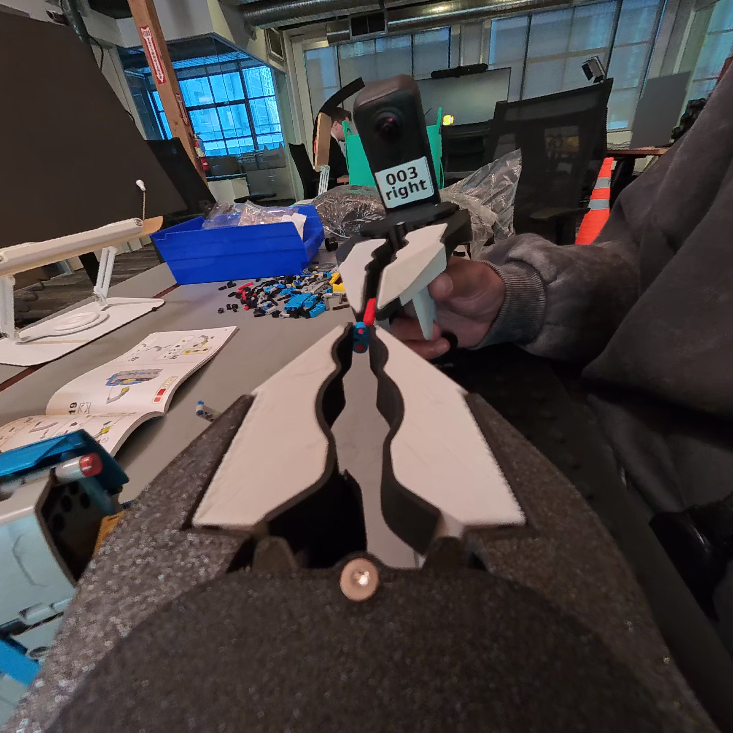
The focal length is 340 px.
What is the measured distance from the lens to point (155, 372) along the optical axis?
1.211 ft

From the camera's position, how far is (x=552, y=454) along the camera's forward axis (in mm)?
217

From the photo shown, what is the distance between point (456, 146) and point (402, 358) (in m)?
3.634

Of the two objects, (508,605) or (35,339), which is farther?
(35,339)

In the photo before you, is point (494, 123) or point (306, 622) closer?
point (306, 622)

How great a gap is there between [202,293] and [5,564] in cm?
59.5

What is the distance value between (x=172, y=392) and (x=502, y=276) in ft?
1.064

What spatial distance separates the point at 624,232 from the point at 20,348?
2.516ft

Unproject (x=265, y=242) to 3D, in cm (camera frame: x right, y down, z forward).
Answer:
(-18.6, -23.2, 62.3)

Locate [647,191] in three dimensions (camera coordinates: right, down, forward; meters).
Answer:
(0.249, -0.156, 0.299)

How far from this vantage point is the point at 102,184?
0.496 meters

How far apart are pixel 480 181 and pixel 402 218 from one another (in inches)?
39.81

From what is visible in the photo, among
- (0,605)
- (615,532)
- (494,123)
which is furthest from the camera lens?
(494,123)

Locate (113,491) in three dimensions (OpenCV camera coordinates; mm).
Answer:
(-120, 59, 162)

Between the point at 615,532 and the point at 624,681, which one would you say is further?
the point at 615,532

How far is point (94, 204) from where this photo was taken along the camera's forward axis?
0.480m

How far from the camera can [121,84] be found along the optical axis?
4466 mm

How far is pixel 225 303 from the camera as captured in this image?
1.874ft

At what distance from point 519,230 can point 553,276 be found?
3.842 feet

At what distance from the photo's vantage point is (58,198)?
1.453 feet

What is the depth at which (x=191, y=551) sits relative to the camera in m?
0.059

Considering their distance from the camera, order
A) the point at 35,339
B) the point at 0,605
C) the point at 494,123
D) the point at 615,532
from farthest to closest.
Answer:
the point at 494,123
the point at 35,339
the point at 615,532
the point at 0,605

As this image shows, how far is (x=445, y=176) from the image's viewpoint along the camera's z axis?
2940 mm
